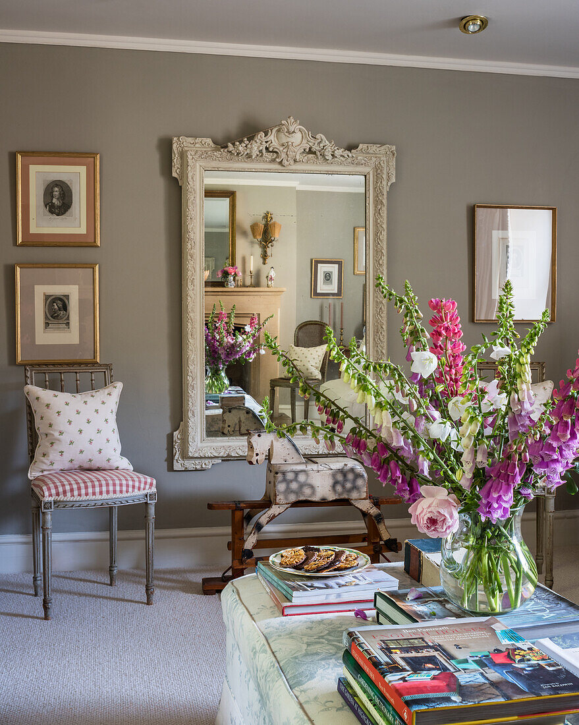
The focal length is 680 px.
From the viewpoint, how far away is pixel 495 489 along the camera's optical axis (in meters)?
1.21

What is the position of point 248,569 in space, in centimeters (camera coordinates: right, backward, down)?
(-21, -344, 105)

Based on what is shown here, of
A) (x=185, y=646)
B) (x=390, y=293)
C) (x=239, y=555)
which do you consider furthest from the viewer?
(x=239, y=555)

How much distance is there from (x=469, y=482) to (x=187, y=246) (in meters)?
2.58

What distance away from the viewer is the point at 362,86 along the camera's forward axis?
374cm

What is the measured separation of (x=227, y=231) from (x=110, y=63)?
1.04 meters

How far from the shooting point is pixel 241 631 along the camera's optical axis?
61.6 inches

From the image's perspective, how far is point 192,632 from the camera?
9.18 feet

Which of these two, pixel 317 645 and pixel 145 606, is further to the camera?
pixel 145 606

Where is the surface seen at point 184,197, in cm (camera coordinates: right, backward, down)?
(-55, -355, -86)

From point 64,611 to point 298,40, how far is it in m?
3.01

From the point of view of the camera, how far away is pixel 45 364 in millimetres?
3467

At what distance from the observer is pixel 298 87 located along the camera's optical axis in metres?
3.67

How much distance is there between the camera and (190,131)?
3578 mm

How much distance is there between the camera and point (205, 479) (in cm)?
368

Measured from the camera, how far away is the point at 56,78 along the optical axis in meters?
3.45

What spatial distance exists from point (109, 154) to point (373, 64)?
60.0 inches

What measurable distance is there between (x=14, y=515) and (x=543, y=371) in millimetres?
2853

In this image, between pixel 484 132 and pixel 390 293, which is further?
pixel 484 132

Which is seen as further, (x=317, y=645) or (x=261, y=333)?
(x=261, y=333)

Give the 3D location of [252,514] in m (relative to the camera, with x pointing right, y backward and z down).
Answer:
(-0.18, -3.29, 0.74)

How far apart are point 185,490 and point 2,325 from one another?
127 centimetres

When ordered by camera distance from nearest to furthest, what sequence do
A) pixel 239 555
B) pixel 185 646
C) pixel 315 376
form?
pixel 185 646 < pixel 239 555 < pixel 315 376
